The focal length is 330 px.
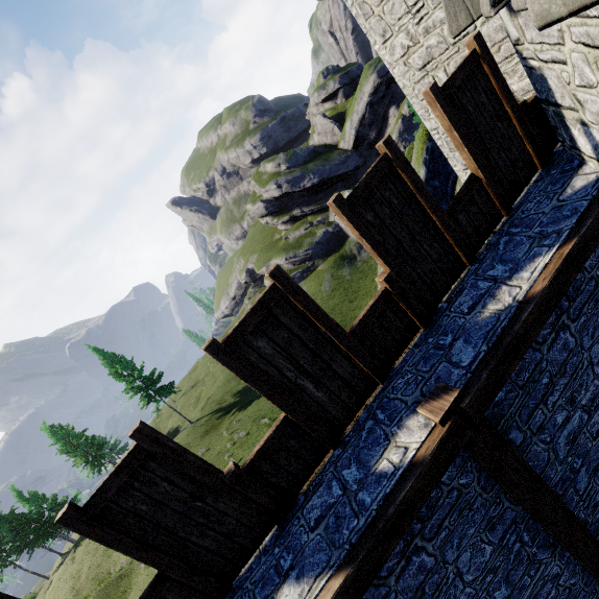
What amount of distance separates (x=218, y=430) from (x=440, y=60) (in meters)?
36.6

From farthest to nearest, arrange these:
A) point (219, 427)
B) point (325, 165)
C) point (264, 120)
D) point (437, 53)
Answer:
point (264, 120) → point (325, 165) → point (219, 427) → point (437, 53)

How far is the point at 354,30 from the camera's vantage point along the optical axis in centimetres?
7135

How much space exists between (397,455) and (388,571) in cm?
114

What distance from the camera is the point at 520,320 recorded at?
3515mm

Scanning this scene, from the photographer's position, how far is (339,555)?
3.05m

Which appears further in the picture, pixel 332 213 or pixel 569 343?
pixel 332 213

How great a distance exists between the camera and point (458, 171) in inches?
370

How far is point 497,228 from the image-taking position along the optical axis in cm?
479

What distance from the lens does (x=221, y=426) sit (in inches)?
1449

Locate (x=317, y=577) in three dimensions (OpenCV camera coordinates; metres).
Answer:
(0.17, 2.62, 3.04)

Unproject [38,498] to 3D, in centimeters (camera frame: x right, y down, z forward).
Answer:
(-3236, 2461, 3950)

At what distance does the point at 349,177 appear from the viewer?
50.8 m

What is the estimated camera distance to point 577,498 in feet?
14.6

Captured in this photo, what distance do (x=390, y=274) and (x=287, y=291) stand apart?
134 centimetres

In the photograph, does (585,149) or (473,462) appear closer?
(473,462)

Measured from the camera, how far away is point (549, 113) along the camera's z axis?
458cm

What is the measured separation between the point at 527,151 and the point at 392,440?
4.45 meters

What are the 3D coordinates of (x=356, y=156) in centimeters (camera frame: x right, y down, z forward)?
(785, -1994, 4767)

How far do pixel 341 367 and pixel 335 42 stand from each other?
3598 inches

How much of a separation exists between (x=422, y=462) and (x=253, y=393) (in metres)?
36.8

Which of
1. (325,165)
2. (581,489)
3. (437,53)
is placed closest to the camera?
(581,489)
